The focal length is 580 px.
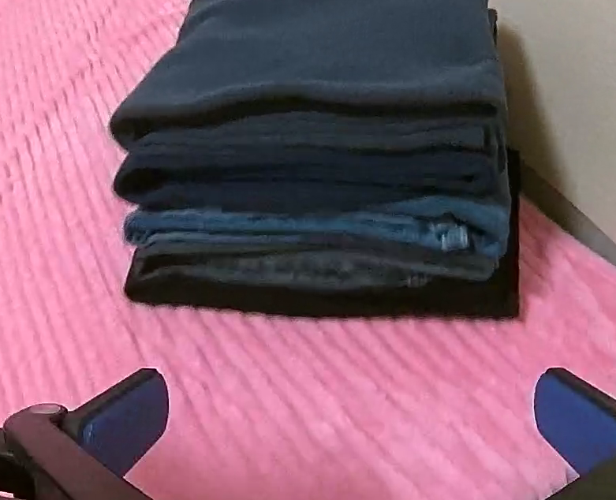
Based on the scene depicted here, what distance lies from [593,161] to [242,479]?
0.444m

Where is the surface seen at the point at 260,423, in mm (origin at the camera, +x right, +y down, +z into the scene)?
(-42, 151, 502)

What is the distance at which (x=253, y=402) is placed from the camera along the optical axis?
0.517 metres

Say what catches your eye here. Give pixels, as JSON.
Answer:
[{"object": "headboard", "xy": [584, 1]}]

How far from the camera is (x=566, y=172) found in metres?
0.576

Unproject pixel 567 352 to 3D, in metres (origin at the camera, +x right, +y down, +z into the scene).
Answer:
(0.236, 0.096, 0.502)

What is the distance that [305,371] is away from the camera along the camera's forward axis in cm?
53.0

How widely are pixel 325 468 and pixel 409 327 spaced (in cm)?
15.5

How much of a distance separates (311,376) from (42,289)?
12.63 inches

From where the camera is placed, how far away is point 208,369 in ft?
1.775

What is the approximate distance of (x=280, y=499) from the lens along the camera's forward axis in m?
0.455

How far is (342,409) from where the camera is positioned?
50.2 cm

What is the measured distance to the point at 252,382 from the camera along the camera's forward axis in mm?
528

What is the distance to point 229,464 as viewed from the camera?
480mm

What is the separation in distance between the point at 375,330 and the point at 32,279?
0.388 meters
